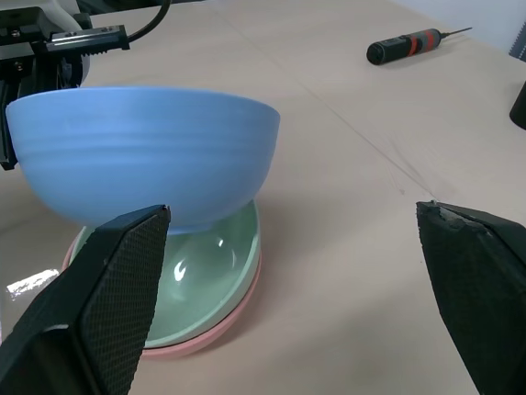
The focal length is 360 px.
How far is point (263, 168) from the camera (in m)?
0.206
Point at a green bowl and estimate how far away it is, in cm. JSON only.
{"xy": [209, 265], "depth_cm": 29.1}
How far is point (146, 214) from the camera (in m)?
0.088
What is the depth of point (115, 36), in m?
0.216
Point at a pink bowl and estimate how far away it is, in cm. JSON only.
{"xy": [194, 344], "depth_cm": 21.4}
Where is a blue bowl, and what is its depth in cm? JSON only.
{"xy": [104, 153], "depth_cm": 15.1}
